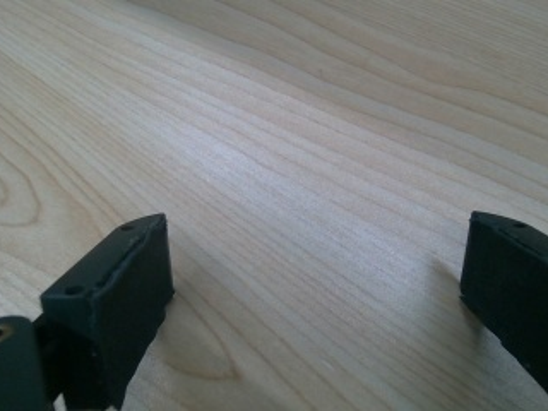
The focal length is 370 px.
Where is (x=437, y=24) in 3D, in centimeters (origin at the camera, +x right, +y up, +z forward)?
(7.0, 7.7, 15.6)

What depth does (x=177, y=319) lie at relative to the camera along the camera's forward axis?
9.9cm

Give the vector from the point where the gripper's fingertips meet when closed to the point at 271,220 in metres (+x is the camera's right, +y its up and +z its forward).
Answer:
(-0.013, 0.002, 0.001)

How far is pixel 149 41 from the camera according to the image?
15.4cm

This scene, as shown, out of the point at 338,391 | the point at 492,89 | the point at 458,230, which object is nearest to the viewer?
the point at 338,391

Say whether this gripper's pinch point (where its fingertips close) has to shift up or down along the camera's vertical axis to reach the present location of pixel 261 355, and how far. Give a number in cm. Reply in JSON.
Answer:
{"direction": "down", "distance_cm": 3.2}

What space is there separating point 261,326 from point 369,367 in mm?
29

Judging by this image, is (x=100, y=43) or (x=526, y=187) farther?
(x=100, y=43)

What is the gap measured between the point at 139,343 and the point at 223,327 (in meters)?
0.030

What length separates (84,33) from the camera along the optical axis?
15.7 centimetres

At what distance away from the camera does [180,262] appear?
4.22 inches

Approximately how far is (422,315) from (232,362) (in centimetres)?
5.1

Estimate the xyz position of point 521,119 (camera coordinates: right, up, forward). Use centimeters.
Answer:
(8.9, 3.1, 13.0)

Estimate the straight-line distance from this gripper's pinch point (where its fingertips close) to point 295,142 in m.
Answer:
0.032

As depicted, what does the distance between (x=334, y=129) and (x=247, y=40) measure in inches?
2.26

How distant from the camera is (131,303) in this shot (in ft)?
0.225

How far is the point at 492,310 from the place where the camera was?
7.7 cm

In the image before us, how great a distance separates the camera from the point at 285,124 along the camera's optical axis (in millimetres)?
131

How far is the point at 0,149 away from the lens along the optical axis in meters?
0.128

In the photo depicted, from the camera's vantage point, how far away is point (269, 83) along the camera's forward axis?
0.141 m

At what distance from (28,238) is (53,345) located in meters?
0.068

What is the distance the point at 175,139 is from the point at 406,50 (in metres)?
0.098

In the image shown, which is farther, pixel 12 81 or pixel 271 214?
pixel 12 81

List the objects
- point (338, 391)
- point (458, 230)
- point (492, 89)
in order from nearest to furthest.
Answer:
point (338, 391)
point (458, 230)
point (492, 89)

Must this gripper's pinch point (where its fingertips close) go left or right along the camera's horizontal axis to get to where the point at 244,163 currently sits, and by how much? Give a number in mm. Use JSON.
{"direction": "left", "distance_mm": 22}

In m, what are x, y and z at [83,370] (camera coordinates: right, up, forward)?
(-0.030, -0.026, 0.060)

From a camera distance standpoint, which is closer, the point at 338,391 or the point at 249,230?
the point at 338,391
